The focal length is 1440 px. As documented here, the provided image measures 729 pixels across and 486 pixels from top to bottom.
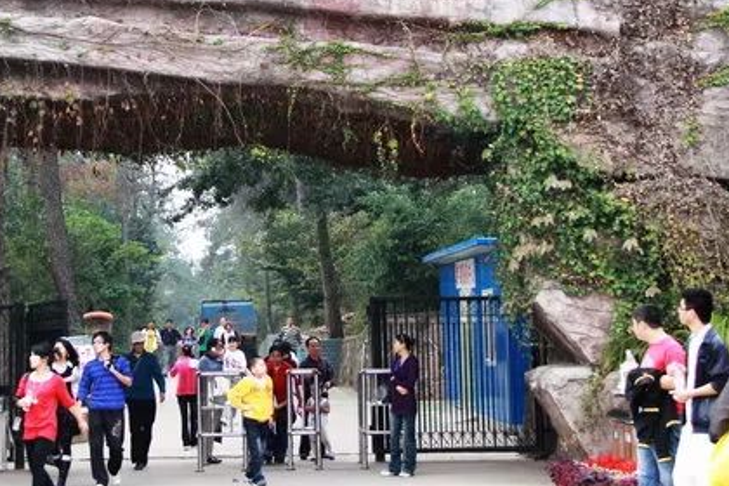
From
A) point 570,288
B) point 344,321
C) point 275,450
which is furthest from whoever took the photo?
point 344,321

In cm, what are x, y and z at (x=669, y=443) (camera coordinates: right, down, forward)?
(174, 114, 844)

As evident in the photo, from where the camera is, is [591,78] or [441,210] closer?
[591,78]

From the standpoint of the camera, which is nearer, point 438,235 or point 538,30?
point 538,30

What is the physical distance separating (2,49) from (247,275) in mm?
43132

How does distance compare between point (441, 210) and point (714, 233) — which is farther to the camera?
point (441, 210)

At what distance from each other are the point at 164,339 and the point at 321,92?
982 inches

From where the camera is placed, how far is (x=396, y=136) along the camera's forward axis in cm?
1374

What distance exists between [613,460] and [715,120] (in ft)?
12.0

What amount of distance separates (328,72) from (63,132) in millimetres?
2658

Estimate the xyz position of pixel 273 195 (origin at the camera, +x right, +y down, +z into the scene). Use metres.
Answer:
(-1.68, -0.88, 26.67)

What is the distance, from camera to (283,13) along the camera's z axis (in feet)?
43.6

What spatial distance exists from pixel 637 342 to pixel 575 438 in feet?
3.17

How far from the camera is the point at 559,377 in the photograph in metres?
12.5

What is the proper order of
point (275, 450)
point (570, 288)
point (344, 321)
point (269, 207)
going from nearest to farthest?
point (570, 288)
point (275, 450)
point (269, 207)
point (344, 321)

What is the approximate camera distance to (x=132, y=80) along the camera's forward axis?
1289cm

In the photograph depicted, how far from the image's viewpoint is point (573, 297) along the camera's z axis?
1283 cm

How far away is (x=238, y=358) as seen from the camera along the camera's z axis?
1664 centimetres

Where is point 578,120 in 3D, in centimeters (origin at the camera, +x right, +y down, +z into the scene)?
(195, -112, 1330)

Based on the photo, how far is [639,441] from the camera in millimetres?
8545

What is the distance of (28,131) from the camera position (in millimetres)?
13391

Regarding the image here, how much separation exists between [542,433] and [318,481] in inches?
124

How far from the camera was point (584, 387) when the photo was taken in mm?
12395
